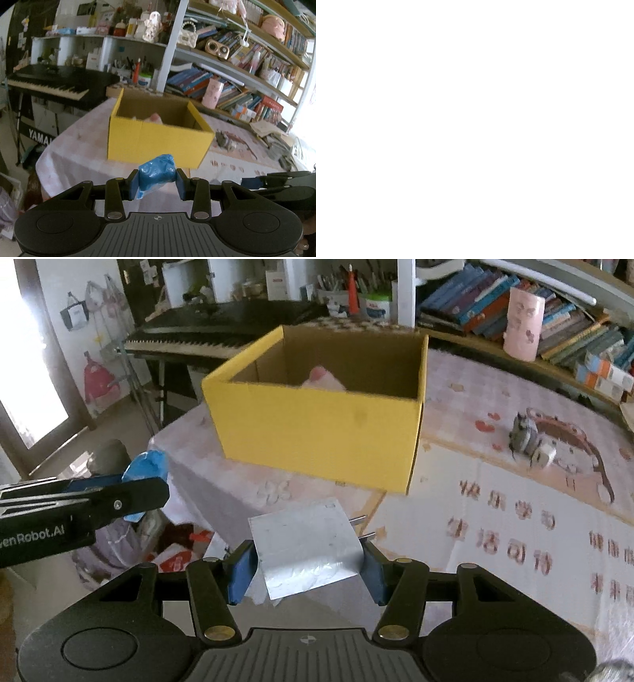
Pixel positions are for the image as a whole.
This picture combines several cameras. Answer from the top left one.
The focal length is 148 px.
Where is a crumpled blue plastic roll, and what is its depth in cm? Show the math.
Location: (156, 174)
Edges: (146, 162), (159, 187)
Span in the image = √((159 - 146)² + (187 - 162)²) = 28 px
Actual span ≈ 2.6 cm
Distance from the camera = focal length · actual span / span in the image = 148 · 2.6 / 28 = 13.7 cm
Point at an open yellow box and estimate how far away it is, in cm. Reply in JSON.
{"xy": [158, 141], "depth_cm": 31.6}
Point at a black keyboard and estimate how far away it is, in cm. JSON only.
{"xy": [51, 82], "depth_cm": 62.0}
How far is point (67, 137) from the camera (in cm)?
35.4
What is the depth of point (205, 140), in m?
0.33
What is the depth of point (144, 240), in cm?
4.5
